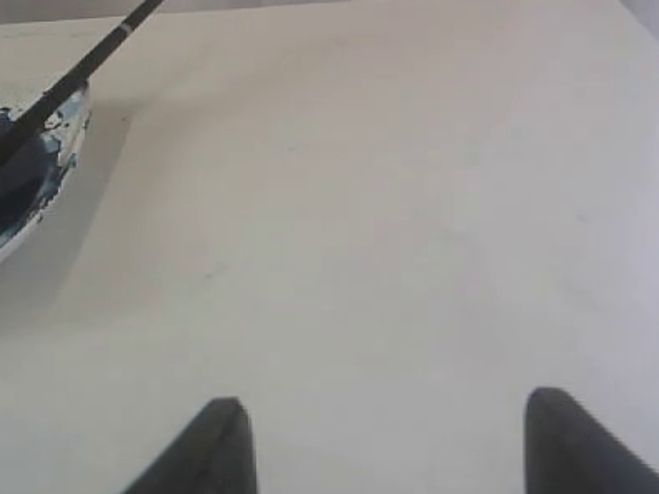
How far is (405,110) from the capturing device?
54.0cm

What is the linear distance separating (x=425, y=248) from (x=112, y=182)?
195 mm

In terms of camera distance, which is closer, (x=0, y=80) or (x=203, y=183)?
(x=203, y=183)

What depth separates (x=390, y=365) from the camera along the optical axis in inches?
13.76

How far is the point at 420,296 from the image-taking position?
0.384 meters

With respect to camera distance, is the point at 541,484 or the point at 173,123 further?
the point at 173,123

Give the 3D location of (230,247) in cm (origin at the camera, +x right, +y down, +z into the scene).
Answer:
(-5.1, 0.0, 42.8)

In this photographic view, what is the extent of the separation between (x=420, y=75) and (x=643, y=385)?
31.7cm

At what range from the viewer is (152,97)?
0.582 meters

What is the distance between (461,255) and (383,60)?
0.248m

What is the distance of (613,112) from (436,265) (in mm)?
199

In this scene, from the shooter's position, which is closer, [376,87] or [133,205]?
[133,205]

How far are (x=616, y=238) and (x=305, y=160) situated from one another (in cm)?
18.8

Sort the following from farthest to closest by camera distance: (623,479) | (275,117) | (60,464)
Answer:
1. (275,117)
2. (60,464)
3. (623,479)

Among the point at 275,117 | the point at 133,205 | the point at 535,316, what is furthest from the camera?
the point at 275,117

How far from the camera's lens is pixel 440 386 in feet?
1.107

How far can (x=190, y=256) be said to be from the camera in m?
0.424

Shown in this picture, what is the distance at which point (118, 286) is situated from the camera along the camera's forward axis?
0.408 metres

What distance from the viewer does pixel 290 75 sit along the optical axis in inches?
23.56

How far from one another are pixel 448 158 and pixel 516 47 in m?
0.176

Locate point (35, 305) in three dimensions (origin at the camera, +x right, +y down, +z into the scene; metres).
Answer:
(-0.139, 0.028, 0.400)

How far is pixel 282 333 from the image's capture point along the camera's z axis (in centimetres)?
37.1

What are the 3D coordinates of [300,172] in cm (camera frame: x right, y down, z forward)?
(-1.7, -4.4, 48.6)
